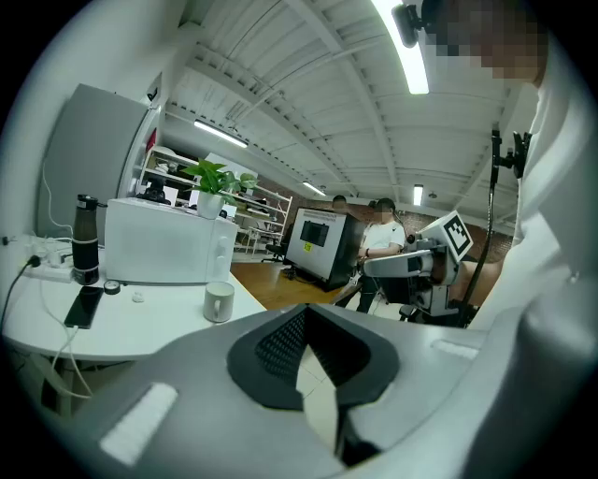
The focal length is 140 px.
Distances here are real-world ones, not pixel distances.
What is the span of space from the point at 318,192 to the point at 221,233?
4.586m

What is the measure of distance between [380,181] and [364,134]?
5.907 feet

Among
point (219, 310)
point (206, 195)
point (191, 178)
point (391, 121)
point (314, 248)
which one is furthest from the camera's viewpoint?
point (191, 178)

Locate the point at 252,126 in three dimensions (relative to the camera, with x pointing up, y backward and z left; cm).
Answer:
(241.0, -249.3, 106.1)

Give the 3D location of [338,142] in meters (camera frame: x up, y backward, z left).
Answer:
(1.926, -2.481, -0.741)

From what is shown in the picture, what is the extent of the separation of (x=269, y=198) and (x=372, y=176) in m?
3.153

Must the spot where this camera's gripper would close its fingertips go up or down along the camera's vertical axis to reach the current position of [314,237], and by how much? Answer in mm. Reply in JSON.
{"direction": "up", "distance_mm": 60}

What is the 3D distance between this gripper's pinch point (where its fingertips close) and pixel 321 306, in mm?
9

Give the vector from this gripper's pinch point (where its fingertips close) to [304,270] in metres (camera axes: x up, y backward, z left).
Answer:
(-0.167, -0.824, -0.007)

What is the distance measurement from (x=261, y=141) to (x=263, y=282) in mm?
3651

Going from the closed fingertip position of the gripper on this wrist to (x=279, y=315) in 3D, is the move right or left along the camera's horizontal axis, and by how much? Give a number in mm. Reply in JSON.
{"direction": "left", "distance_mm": 23}

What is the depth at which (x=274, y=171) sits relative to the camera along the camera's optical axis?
426.7cm

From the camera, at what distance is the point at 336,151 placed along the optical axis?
9.149 ft

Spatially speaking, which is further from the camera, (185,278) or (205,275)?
(205,275)

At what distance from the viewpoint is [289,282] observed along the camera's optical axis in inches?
32.38

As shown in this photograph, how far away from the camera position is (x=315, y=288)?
828 mm

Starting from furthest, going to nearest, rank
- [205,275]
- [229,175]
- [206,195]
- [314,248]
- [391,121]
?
1. [391,121]
2. [314,248]
3. [205,275]
4. [206,195]
5. [229,175]

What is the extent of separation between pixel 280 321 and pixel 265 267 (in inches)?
36.58

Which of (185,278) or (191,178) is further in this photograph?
(191,178)

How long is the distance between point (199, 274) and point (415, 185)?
3545 millimetres

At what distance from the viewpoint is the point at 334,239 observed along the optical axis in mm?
807

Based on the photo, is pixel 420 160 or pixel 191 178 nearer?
pixel 420 160

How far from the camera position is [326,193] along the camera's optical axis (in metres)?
4.887

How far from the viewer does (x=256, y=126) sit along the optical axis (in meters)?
2.492

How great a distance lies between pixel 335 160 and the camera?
3.169 m

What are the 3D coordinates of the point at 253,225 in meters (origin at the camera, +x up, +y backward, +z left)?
(0.337, -3.742, 1.320)

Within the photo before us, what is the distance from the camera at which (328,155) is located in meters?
3.065
